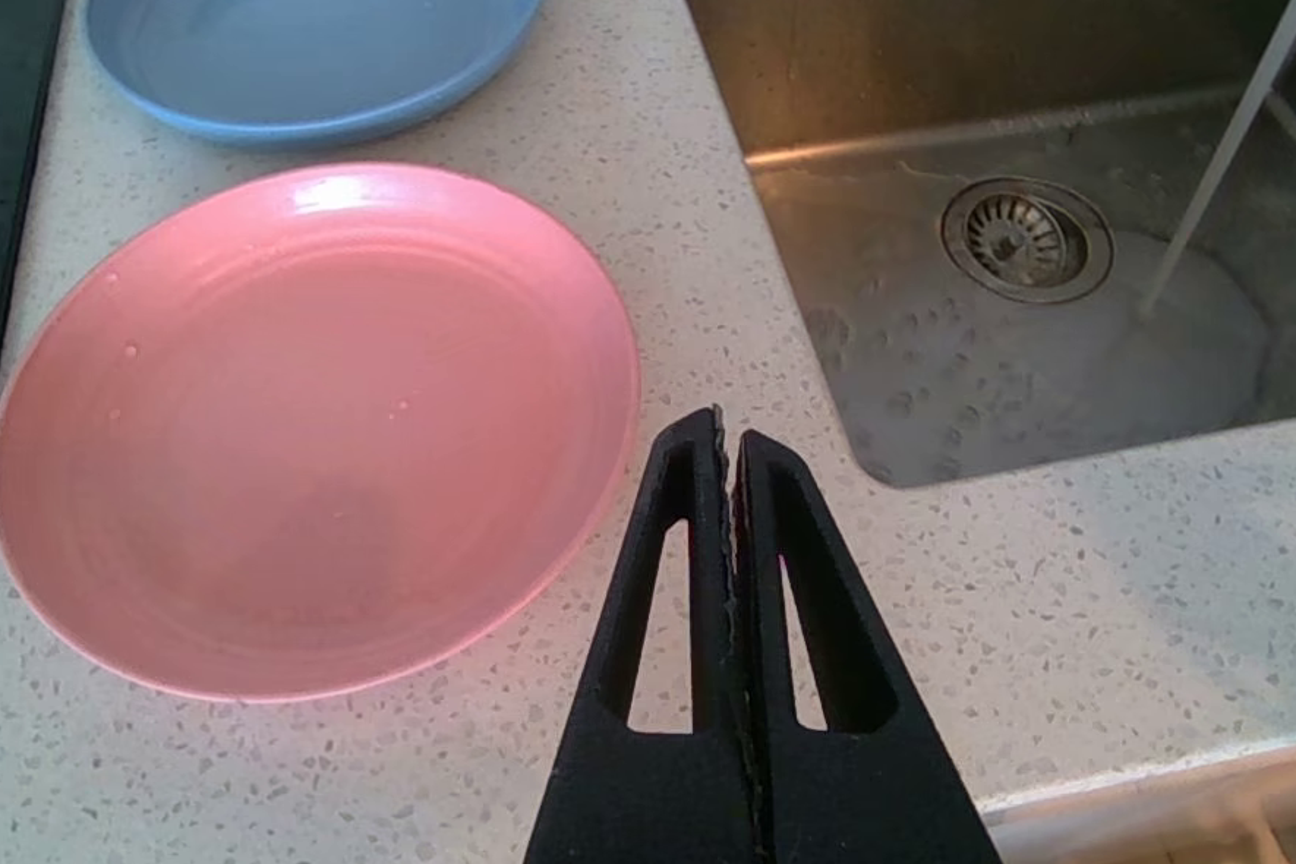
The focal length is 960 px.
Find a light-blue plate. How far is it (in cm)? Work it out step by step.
Pixel: (276, 47)
Edges: (91, 48), (517, 48)
Span in the image = 517 - 91 = 426 px
Physical span ≈ 17.3 cm
Distance from the camera = focal length · physical span / span in the image = 960 · 17.3 / 426 = 39.0 cm
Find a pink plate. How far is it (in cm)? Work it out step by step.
Pixel: (314, 428)
Edges: (14, 575), (615, 292)
Span in the image = √((615 - 14)² + (575 - 292)²) = 664 px
Physical span ≈ 19.7 cm
Distance from the camera = focal length · physical span / span in the image = 960 · 19.7 / 664 = 28.5 cm
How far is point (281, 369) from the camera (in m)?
0.33
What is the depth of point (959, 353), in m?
0.62
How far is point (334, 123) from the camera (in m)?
0.36
